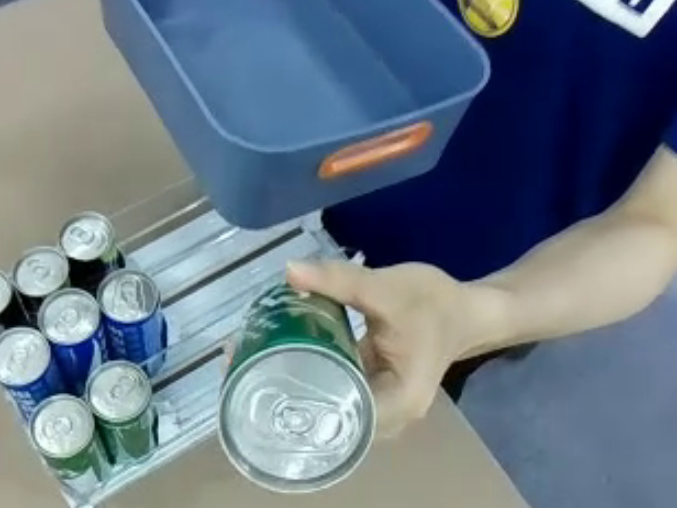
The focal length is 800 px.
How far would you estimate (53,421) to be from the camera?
57.5 centimetres

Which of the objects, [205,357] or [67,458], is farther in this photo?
[205,357]

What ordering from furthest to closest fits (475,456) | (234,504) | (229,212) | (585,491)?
1. (585,491)
2. (475,456)
3. (234,504)
4. (229,212)

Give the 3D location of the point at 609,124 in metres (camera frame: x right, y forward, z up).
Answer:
(0.226, 0.629, 0.110)

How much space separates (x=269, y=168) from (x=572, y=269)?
234mm

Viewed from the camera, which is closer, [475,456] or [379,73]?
[379,73]

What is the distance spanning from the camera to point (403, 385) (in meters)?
0.435

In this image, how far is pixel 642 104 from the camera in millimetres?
605

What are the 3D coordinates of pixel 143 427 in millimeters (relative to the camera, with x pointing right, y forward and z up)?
(-158, 620, -141)

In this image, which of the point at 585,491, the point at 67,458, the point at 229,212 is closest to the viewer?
the point at 229,212

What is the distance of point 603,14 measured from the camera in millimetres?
583

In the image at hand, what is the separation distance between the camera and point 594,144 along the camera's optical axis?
64.7cm

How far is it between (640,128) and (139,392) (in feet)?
1.509

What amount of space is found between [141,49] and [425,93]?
0.699 ft

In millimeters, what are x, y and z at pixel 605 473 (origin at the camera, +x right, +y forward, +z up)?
(633, 1727, -491)

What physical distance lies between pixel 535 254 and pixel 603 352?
1429 millimetres

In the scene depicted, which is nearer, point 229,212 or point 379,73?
point 229,212

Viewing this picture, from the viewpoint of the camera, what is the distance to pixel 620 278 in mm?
562

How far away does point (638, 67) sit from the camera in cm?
58.9

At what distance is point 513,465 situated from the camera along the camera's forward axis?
170.9 centimetres

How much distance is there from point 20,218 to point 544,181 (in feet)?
1.801

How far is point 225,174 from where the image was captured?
0.486 m

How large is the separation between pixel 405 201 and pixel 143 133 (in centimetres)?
31.8
